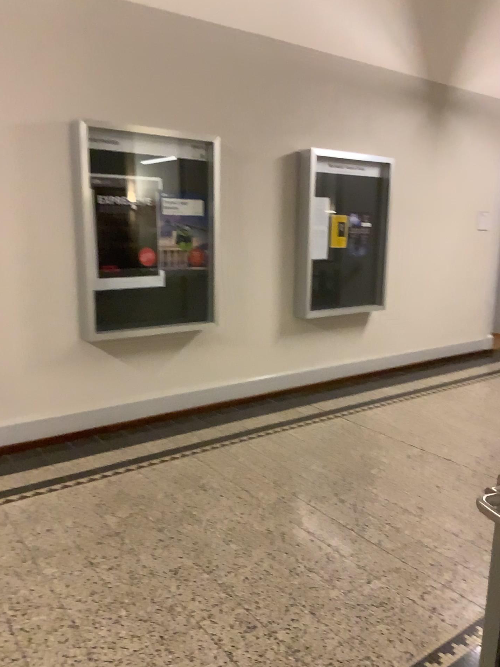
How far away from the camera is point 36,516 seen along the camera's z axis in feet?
9.66

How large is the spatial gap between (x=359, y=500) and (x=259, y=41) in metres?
3.62

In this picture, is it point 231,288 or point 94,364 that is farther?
point 231,288

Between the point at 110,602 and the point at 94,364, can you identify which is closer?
the point at 110,602

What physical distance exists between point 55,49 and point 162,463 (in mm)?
2774

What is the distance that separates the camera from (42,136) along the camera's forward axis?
3.64 metres

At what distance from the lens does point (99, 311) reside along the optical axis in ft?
13.1

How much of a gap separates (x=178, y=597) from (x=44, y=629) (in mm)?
522

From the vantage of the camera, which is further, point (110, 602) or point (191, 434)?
point (191, 434)

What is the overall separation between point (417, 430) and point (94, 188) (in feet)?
9.71

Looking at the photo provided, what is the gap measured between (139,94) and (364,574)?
3.41 metres

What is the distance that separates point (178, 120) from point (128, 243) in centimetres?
103

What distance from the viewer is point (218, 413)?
4591mm

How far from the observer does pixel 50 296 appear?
12.6 feet

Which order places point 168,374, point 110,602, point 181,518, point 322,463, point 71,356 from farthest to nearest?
point 168,374 → point 71,356 → point 322,463 → point 181,518 → point 110,602

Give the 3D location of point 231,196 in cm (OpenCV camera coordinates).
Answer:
(-16, -113, 460)

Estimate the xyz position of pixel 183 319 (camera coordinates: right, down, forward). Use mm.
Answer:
(-520, -109, 4395)

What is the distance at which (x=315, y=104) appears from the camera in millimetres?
4930

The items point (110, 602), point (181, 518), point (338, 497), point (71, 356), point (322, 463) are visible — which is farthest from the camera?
point (71, 356)

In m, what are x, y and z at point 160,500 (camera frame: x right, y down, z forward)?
(-0.50, 0.94, 3.14)

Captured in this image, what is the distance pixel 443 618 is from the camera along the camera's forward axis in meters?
2.25

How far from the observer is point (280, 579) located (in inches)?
97.4

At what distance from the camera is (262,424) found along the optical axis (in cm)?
437
